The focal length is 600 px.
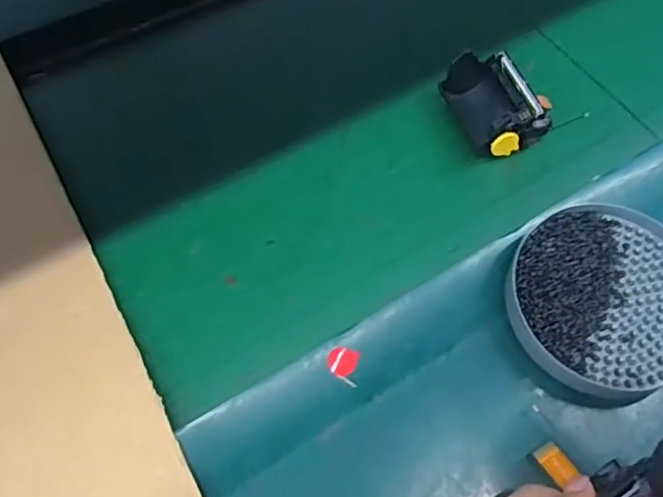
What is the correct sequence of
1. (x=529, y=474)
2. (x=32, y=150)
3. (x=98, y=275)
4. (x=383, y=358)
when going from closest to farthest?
(x=529, y=474) → (x=383, y=358) → (x=98, y=275) → (x=32, y=150)

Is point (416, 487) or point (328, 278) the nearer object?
point (416, 487)

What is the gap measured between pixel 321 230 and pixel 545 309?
0.493 feet

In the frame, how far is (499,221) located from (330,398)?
0.17m

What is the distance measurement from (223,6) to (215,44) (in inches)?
1.72

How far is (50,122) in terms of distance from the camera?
0.43 m

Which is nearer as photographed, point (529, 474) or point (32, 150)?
point (529, 474)

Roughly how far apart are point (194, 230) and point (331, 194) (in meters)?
0.09

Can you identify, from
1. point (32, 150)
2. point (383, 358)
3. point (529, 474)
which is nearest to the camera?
point (529, 474)

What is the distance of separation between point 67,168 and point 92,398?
162 millimetres

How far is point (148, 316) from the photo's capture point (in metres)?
0.36

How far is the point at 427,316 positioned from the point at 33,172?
27.6cm

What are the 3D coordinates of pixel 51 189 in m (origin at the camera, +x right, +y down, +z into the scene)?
(-0.182, -0.038, 0.402)

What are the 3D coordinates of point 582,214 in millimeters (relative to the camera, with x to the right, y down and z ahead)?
(156, -21, 361)

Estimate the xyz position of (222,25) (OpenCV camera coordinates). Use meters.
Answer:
(-0.090, -0.184, 0.500)

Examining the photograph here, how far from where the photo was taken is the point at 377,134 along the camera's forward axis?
0.42 metres

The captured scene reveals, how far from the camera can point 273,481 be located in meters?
0.30

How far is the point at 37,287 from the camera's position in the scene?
1.208 feet

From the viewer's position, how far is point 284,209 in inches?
15.65

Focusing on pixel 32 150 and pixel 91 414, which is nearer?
pixel 91 414

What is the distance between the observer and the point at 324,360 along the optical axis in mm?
336

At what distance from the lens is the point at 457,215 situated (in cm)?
39.7

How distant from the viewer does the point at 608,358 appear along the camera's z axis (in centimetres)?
32.3
